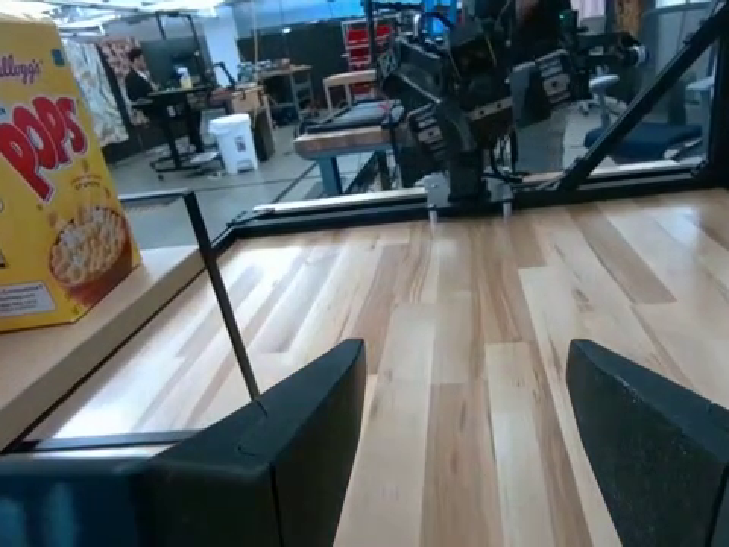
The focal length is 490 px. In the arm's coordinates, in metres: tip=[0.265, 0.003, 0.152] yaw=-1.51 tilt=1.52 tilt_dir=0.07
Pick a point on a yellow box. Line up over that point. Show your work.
Yellow box: at (38, 252)
Going straight down, the gripper lands: below the image
Error right in the image ~ -0.168 m
Error up in the image ~ 0.090 m
Image right, in the arm's axes = (cos(yaw), sin(yaw)) = (cos(-1.51), sin(-1.51)) = (0.061, -0.998)
Image up, in the arm's axes = (-sin(yaw), cos(yaw)) = (0.998, 0.061)
Move = error right * image right + error up * image up = -0.168 * (0.061, -0.998) + 0.090 * (0.998, 0.061) = (0.080, 0.173) m
Target = tip + move = (0.265, 0.003) + (0.080, 0.173) = (0.345, 0.176) m
Length of the move = sqrt(0.080**2 + 0.173**2) = 0.191 m
Lined up to begin with (within 0.02 m)? 0.191 >= 0.02, so no
